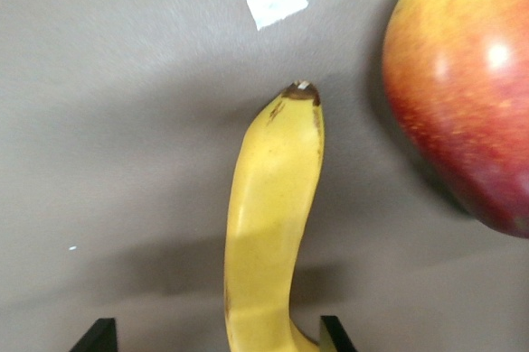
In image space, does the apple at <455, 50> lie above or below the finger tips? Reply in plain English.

In the picture, the apple at <455, 50> is above the finger tips.

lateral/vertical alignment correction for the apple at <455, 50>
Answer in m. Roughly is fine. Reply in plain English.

Adjust 0.08m to the right and 0.11m up.

